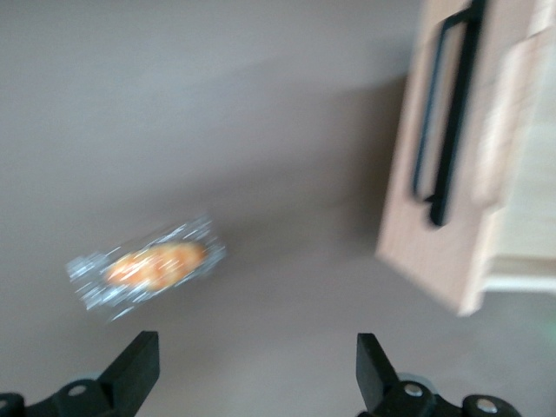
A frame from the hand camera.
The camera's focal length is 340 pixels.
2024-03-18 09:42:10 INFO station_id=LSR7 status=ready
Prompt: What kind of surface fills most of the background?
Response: It is a plain, smooth grey surface.

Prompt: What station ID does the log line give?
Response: The station ID is LSR7.

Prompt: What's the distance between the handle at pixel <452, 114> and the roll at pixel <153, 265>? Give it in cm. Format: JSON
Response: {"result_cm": 43.2}

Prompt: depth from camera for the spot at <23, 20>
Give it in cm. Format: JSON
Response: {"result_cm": 41.1}

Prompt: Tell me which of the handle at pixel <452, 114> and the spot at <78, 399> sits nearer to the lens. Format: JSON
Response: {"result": "spot at <78, 399>"}

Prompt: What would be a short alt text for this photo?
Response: Blurry robot view of wrapped bread and a cabinet

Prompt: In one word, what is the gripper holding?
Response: Nothing

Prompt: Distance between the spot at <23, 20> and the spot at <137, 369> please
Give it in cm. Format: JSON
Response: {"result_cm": 48.4}

